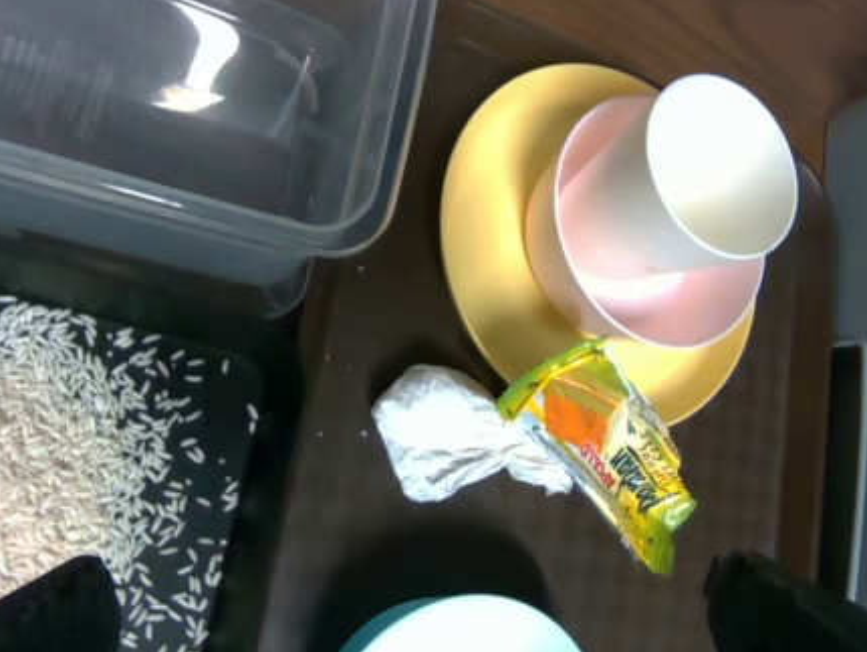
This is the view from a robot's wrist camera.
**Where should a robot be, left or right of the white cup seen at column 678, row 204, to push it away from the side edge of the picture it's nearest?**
right

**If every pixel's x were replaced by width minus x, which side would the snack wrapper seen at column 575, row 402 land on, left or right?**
left

